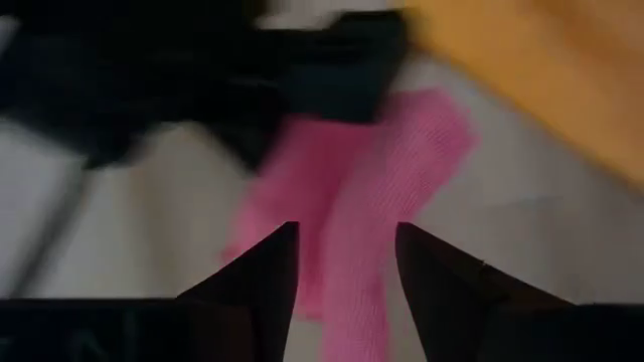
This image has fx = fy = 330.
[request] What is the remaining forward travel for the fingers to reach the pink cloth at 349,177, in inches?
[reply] 4.0 in
